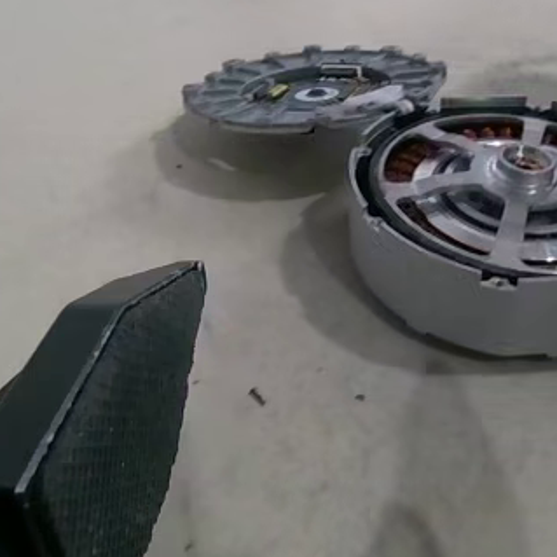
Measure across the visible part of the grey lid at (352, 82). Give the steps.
Real size ≈ 9.2 cm
Opposite edges: (186, 104), (446, 71)
Size in the image = √((446 − 186)² + (104 − 71)²) = 262 px
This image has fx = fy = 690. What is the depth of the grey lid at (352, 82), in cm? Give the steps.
Distance = focal length × real size ÷ size in the image = 690 × 9.2 ÷ 262 = 24.2 cm
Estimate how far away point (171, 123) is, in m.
0.264
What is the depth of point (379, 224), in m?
0.168
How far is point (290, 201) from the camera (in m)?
0.222
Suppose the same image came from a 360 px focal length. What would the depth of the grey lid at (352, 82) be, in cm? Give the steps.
Distance = focal length × real size ÷ size in the image = 360 × 9.2 ÷ 262 = 12.6 cm
